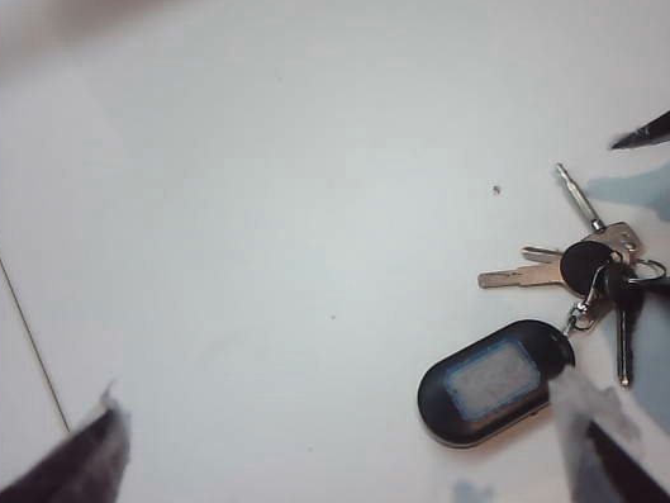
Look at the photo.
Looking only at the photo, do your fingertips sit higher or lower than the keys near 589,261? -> In the photo, the fingertips appear lower than the keys near 589,261.
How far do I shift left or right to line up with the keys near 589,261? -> To line the gripper up with the keys near 589,261, it needs to move 9.8 centimeters to the right.
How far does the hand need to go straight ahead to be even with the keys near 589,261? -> To be level with the keys near 589,261, the gripper must still advance 15.8 centimeters.
